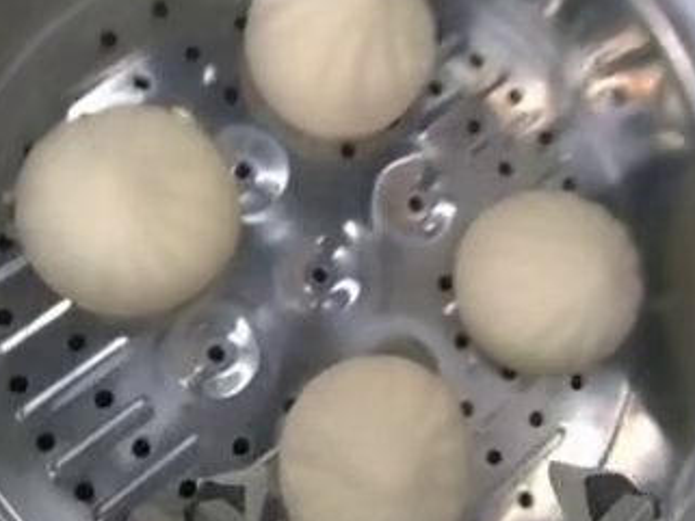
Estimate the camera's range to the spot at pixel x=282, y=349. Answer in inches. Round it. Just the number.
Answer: 11
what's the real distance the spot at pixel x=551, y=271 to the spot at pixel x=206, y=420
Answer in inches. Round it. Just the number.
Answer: 6
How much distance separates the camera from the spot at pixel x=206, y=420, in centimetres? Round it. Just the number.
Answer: 28
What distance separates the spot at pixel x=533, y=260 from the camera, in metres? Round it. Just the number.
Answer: 0.26
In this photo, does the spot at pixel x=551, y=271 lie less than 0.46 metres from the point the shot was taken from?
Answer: yes
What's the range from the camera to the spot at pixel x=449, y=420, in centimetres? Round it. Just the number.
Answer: 25
